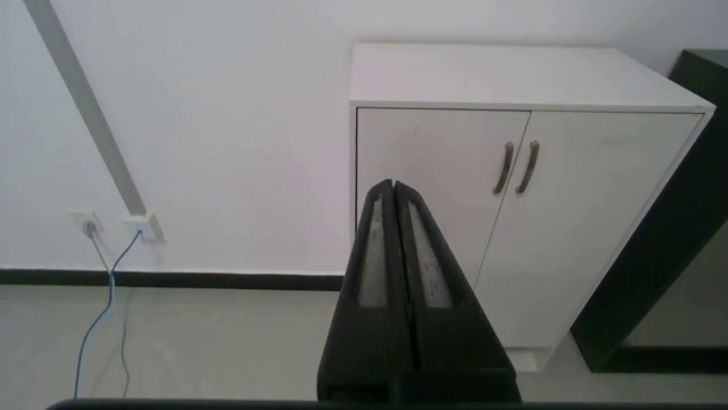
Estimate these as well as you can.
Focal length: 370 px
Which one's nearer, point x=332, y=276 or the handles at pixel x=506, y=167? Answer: handles at pixel x=506, y=167
